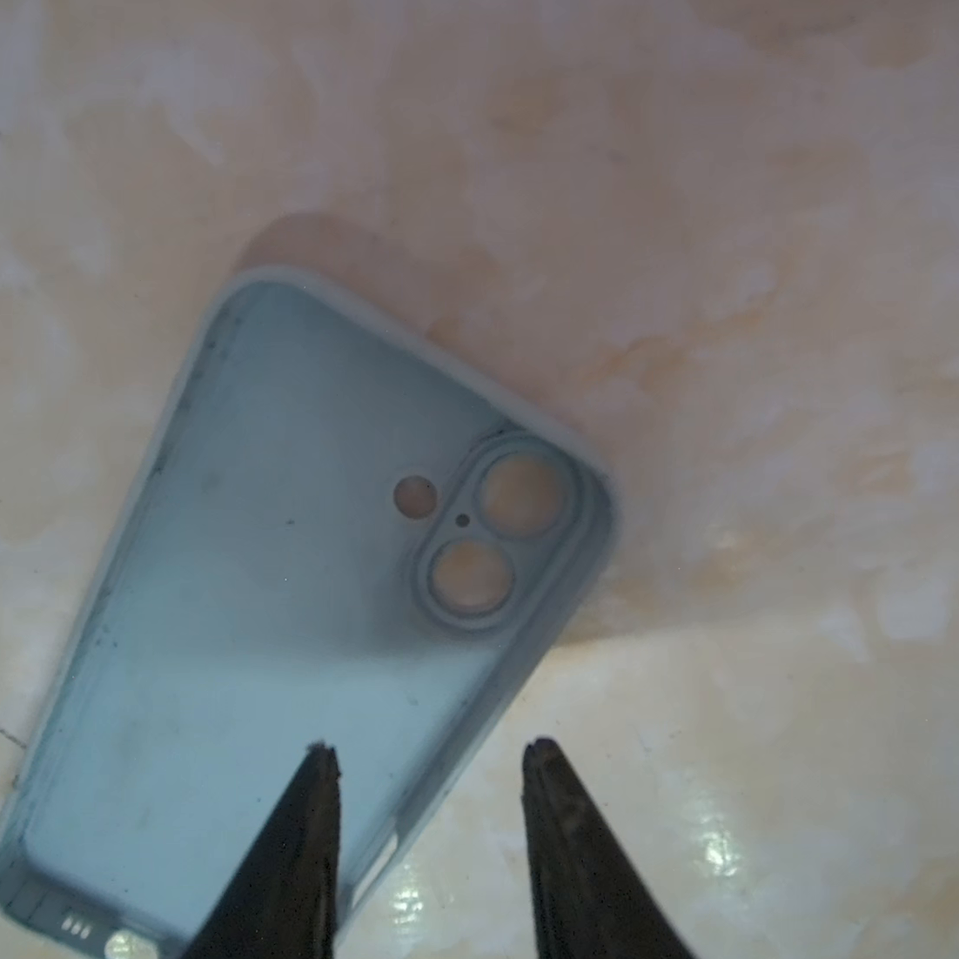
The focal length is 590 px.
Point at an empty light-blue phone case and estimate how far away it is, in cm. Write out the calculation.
Pixel: (257, 664)
Endpoints: (101, 565), (466, 764)
Apparent size = √((466 - 101)² + (764 - 565)²) = 416 px
Actual size ≈ 8.2 cm
Distance = focal length × actual size / apparent size = 590 × 8.2 / 416 = 11.6 cm
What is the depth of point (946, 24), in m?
0.083
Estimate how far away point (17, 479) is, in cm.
11.0
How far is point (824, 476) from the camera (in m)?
0.101
